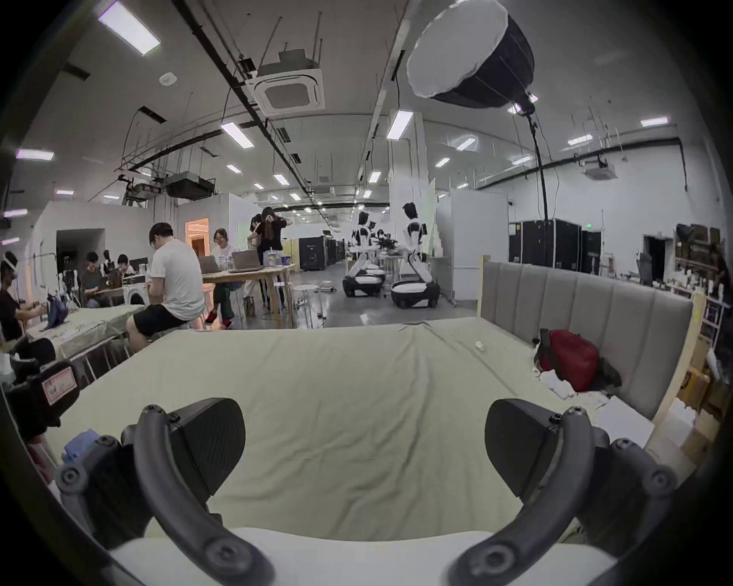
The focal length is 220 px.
**Question:** what depth is point (396, 151) at
**Answer:** 5.35 metres

**Question:** what depth is point (316, 229) at
**Answer:** 7.81 metres

**Question:** what depth is point (183, 210) at
**Answer:** 5.47 metres

**Question:** what depth is point (377, 113) at
**Answer:** 3.85 metres

**Question:** what depth is point (338, 308) at
**Answer:** 3.28 metres

**Question:** what depth is point (246, 363) at
**Answer:** 0.76 metres

